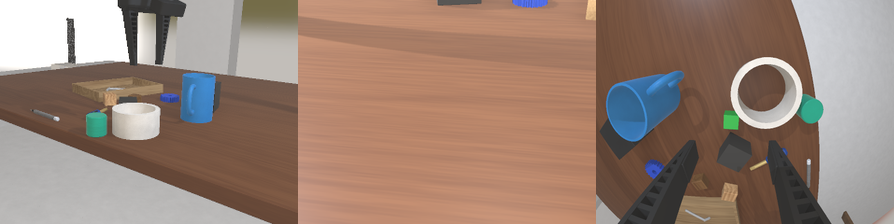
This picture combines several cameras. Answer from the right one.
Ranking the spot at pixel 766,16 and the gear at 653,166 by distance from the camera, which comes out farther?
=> The gear at 653,166.
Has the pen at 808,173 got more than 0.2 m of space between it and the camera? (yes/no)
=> Yes.
